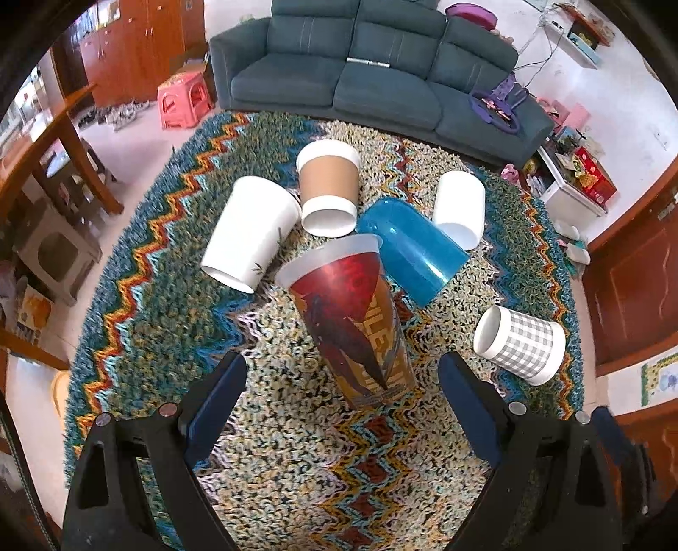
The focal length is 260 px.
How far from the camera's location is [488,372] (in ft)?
0.76

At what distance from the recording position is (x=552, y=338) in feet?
0.60

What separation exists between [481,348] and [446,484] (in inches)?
5.42

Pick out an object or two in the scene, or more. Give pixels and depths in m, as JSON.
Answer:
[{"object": "red printed cup", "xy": [352, 322], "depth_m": 0.163}]

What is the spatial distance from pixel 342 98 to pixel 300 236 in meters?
1.20

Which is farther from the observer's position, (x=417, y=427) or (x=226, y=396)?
(x=417, y=427)

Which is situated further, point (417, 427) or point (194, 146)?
point (194, 146)

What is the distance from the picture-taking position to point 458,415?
84mm

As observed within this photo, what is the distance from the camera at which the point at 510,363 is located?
0.20 meters

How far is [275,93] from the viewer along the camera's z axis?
104.8cm

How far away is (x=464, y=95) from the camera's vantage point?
1.19m

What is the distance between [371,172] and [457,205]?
0.408 feet

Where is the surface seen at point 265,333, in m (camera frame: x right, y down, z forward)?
(-0.065, 0.043, 0.216)

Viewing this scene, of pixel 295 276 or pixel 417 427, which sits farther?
pixel 417 427

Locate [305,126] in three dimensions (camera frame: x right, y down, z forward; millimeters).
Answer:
(-54, -244, 352)

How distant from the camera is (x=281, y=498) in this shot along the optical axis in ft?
0.51

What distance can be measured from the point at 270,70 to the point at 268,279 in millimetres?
1470

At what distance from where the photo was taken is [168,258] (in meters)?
0.23
